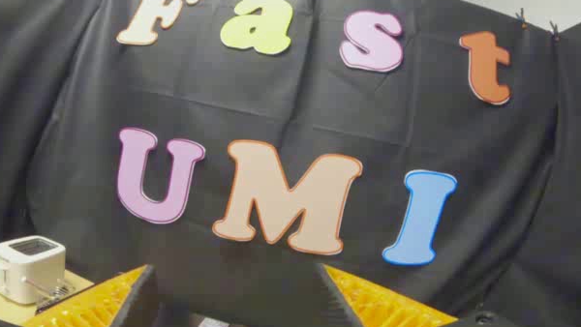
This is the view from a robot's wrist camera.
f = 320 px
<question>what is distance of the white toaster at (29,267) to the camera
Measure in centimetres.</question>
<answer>56.3 cm</answer>
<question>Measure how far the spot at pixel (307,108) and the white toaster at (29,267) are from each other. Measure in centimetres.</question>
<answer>90.2 cm</answer>
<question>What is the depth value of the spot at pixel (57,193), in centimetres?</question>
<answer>90.0 cm</answer>
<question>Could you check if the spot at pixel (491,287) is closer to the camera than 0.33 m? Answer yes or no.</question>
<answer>no</answer>
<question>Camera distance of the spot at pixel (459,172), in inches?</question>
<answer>31.1 in</answer>
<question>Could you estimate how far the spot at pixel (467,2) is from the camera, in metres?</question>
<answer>0.818 m</answer>
